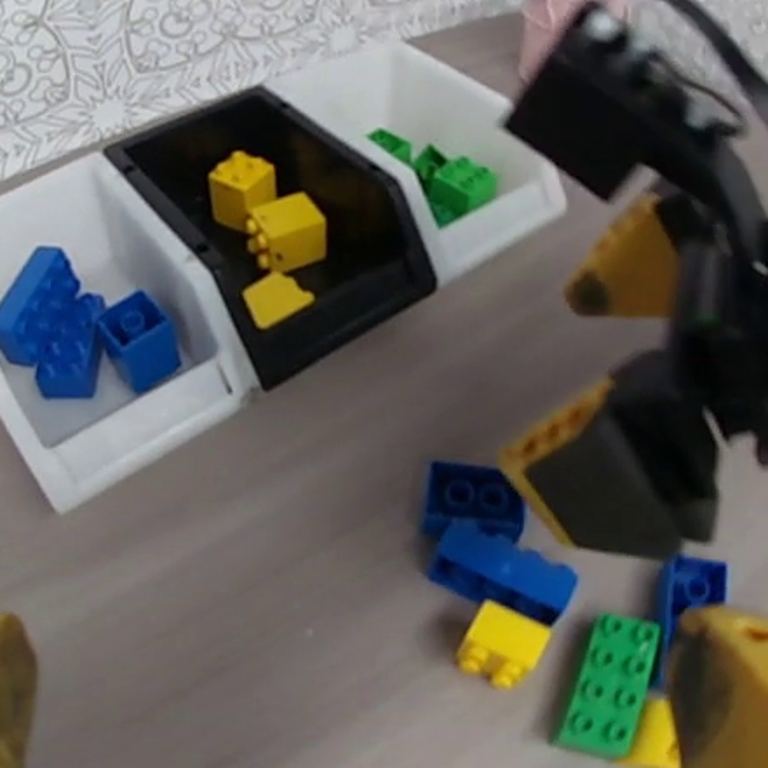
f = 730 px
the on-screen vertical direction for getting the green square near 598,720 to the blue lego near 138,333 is up
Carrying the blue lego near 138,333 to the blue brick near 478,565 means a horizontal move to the right in the frame.
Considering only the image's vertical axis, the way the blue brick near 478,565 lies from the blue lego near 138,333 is down.
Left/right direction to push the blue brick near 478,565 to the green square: right.
